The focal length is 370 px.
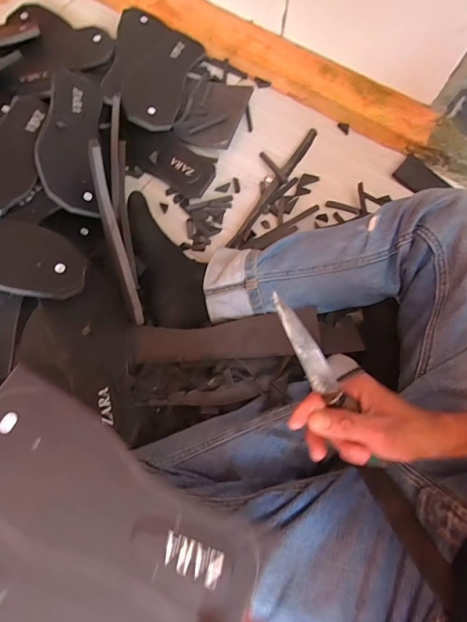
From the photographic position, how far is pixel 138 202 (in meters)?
0.555

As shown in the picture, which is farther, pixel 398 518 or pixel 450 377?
pixel 450 377

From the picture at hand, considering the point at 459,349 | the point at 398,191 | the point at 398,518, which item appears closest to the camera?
the point at 398,518

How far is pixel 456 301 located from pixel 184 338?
0.334 metres

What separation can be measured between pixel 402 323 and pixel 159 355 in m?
0.323

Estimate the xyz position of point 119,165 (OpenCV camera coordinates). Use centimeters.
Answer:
(-17.4, -22.3, 57.2)

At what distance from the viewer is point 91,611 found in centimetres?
26.9

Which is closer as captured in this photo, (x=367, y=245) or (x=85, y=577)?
(x=85, y=577)

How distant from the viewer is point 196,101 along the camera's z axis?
686 mm

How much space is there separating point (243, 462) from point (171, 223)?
0.395 metres

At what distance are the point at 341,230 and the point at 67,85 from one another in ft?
1.582

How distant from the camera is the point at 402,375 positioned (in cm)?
46.4

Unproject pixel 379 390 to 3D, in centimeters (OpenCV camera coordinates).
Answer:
(12.9, 7.0, 32.9)

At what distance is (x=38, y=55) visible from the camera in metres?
0.628

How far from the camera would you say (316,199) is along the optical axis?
65.6 cm

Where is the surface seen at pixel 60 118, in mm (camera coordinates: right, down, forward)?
(-258, -288, 557)

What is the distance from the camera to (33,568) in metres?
0.278

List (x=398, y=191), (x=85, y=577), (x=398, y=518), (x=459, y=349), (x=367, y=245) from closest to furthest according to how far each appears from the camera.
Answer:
1. (x=85, y=577)
2. (x=398, y=518)
3. (x=459, y=349)
4. (x=367, y=245)
5. (x=398, y=191)

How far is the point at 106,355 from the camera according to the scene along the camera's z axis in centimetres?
47.8

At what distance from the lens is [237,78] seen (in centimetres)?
72.9

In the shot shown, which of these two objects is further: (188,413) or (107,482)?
(188,413)

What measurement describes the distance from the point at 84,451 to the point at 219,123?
0.579 meters

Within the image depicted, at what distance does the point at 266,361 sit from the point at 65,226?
1.175 feet
